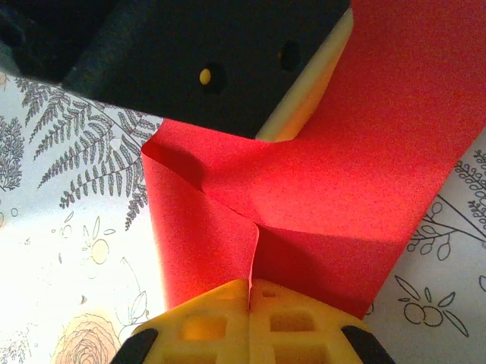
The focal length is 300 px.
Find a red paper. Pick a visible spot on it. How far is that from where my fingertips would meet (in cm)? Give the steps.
Where the fingertips would meet: at (248, 294), depth: about 9.3 cm
Red paper: at (336, 197), depth: about 9.1 cm
Ahead = object depth - fingertip depth = 9.1 - 9.3 = -0.2 cm
Right of the fingertips: about 2.7 cm
Down from the fingertips: about -3.1 cm
Distance = sqrt(ahead^2 + right^2 + down^2) = sqrt((-0.2)^2 + 2.7^2 + (-3.1)^2) = 4.1 cm
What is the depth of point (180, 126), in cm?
12.1
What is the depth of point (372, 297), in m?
0.082
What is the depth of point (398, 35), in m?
0.093
